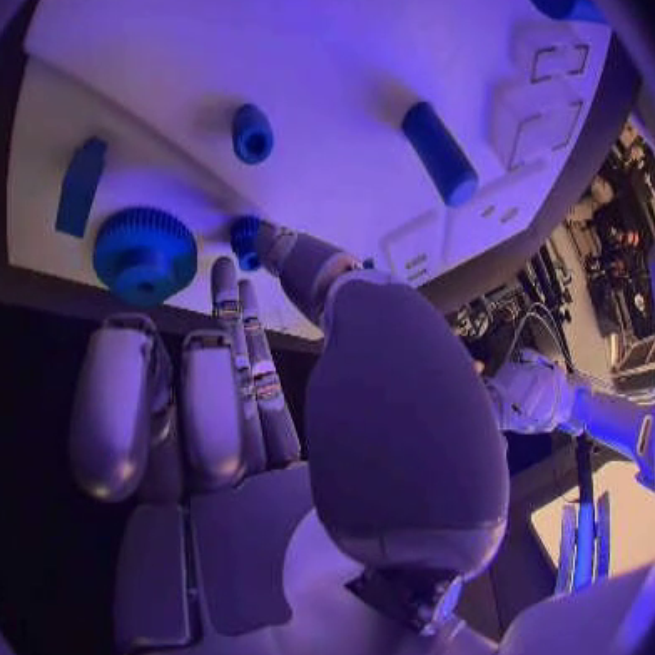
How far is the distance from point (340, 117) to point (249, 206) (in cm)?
5.7

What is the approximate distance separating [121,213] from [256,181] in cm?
6.7

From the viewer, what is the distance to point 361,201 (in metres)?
0.133

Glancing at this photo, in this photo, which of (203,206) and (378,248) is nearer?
(203,206)

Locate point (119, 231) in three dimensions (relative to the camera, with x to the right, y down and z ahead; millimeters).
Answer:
(-95, -37, 72)

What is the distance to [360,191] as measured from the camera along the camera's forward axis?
0.405 feet

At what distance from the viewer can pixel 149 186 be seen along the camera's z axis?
6.9 centimetres

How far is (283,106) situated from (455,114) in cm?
8.6

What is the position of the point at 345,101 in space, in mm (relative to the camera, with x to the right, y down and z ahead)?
(8, -69, 70)

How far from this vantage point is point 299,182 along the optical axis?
0.338ft

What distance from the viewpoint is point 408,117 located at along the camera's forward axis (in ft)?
0.260

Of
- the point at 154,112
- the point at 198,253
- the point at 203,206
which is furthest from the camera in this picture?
the point at 198,253

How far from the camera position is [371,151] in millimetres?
96

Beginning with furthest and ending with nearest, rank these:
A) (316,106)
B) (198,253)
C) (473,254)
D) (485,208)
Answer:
1. (473,254)
2. (485,208)
3. (198,253)
4. (316,106)

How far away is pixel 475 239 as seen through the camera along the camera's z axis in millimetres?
232

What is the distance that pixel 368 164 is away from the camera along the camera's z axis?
0.105 meters

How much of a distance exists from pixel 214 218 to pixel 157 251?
3.3cm

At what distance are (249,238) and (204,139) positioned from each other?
0.163ft

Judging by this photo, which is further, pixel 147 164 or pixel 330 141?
pixel 330 141

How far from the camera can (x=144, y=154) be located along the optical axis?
0.185ft

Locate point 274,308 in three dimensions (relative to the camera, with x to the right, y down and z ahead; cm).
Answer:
(-5.3, -1.6, 22.4)

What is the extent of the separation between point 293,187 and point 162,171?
62 mm

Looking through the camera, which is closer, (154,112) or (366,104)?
(154,112)
